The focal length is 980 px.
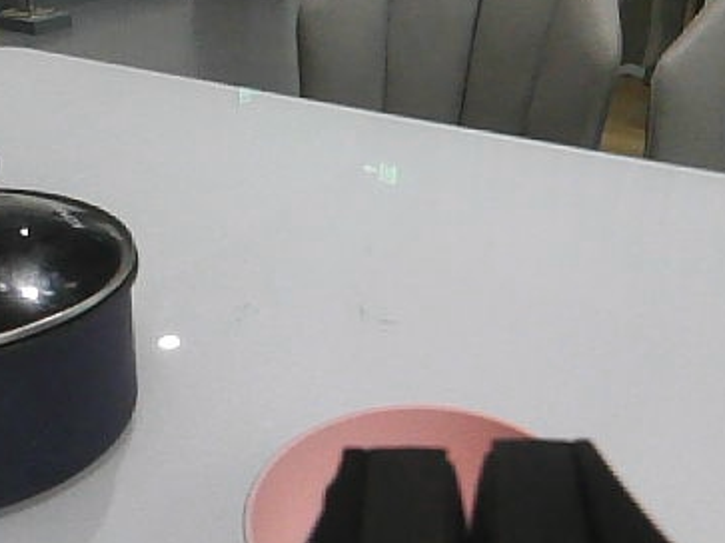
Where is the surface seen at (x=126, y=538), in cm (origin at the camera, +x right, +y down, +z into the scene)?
(-10.1, 11.5, 44.2)

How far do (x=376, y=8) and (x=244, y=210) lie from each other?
2.286 ft

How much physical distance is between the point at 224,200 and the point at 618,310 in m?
0.326

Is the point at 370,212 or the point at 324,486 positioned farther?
the point at 370,212

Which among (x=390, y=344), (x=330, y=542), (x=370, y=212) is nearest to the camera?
(x=330, y=542)

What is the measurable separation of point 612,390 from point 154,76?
2.344 ft

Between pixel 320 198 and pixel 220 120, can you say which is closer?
pixel 320 198

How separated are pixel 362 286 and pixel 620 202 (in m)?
0.272

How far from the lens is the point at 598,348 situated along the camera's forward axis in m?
0.595

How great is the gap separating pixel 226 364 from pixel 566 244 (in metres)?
0.290

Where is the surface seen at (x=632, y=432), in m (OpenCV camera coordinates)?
(0.144, 0.086, 0.517)

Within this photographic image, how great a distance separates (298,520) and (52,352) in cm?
12.7

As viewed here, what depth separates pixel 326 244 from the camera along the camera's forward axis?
71.9cm

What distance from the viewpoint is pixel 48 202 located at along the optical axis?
0.526m

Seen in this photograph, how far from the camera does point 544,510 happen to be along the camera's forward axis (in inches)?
3.72

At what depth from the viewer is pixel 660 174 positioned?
34.47 inches

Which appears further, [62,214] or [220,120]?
[220,120]

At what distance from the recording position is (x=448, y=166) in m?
0.874

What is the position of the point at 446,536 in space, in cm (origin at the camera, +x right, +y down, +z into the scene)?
(0.8, 2.5, 9.2)

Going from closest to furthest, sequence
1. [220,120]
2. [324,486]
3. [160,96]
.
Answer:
1. [324,486]
2. [220,120]
3. [160,96]

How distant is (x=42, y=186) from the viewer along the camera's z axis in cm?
80.6

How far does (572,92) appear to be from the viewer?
4.112 ft

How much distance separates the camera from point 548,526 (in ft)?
0.301
